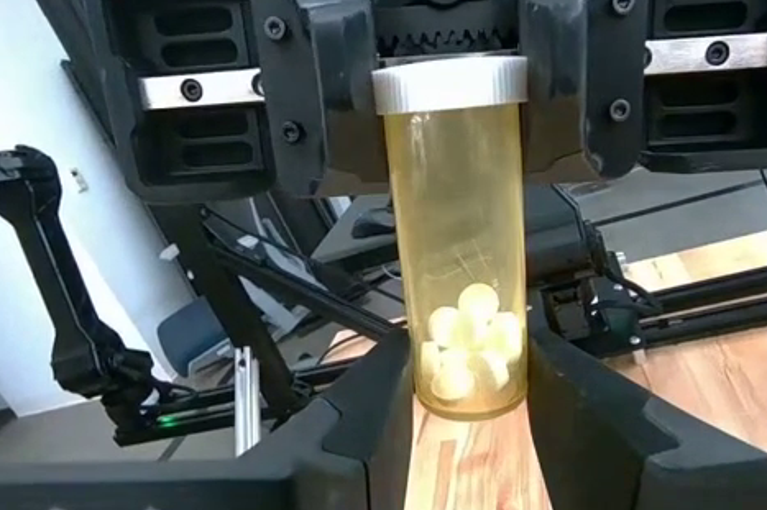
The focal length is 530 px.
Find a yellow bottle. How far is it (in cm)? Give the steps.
Pixel: (449, 100)
Edges: (448, 60), (469, 418)
Size in pixels = √((469 - 448)² + (418 - 60)²) = 359 px
True size ≈ 6.2 cm
Distance from the camera = focal length × true size / size in pixels = 530 × 6.2 / 359 = 9.2 cm
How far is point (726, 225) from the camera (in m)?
2.321
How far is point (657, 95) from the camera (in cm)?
12.3
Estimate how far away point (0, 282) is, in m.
2.801
